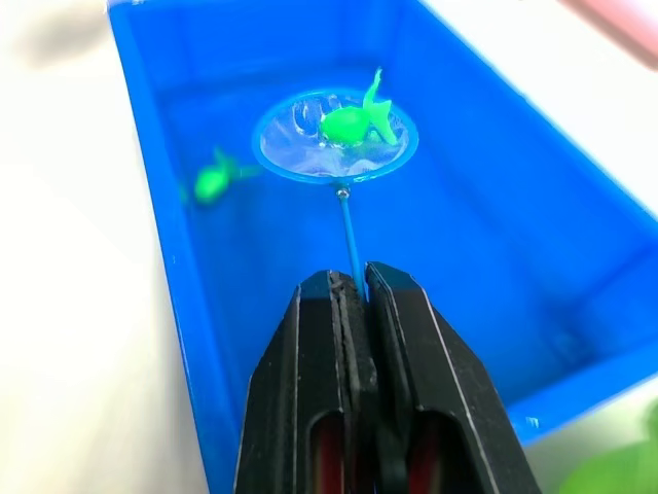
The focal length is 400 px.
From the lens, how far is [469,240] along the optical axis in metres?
0.228

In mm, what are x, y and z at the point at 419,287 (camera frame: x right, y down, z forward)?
(17, 8, 75)

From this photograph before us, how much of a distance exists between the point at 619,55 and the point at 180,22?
38.9 cm

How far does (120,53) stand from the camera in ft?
0.681

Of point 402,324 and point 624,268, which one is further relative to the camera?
point 624,268

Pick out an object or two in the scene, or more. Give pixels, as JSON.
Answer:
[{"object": "net", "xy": [336, 135]}]

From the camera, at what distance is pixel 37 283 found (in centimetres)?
20.9

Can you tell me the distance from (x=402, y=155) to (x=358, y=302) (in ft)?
0.397

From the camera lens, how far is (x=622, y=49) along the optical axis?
378mm

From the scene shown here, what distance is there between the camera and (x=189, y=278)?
137 mm

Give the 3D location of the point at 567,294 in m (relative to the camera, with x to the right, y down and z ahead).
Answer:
(0.119, 0.026, 0.200)

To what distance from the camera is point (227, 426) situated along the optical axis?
10.9 centimetres

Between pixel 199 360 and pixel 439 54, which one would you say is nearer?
pixel 199 360

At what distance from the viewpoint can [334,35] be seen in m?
0.284

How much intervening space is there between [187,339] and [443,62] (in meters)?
0.215

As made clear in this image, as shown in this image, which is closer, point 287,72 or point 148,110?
point 148,110

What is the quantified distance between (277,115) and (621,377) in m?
0.171

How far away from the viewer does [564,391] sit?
0.125m
